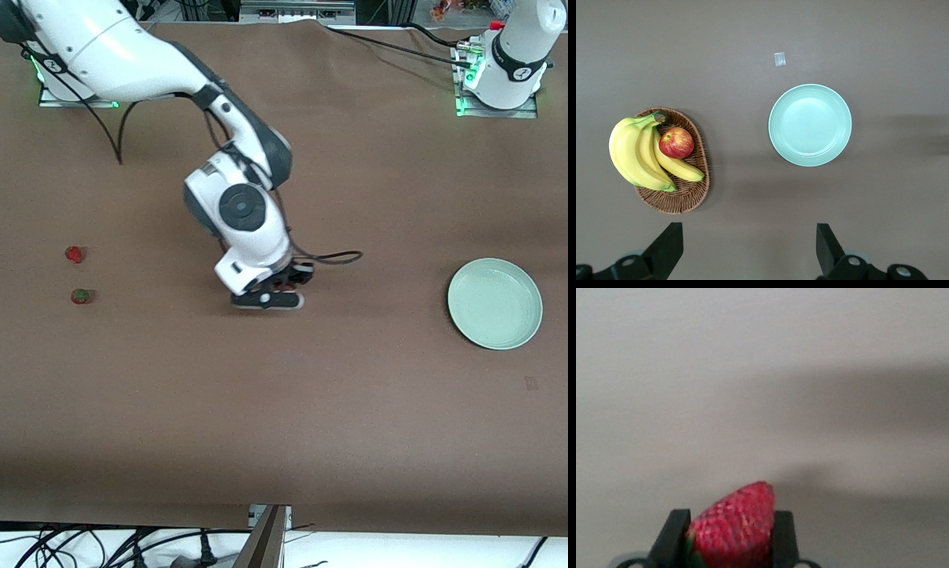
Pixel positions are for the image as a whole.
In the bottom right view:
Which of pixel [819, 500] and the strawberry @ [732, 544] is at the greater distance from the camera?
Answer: pixel [819, 500]
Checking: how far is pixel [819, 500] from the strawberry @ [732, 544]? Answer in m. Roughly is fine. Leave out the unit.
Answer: 0.08
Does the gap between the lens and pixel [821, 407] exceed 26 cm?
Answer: no
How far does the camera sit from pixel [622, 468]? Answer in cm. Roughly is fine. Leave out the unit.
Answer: 22
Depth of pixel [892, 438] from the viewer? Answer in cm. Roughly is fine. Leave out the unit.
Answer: 19
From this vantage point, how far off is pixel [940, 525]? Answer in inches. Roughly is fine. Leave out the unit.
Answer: 8
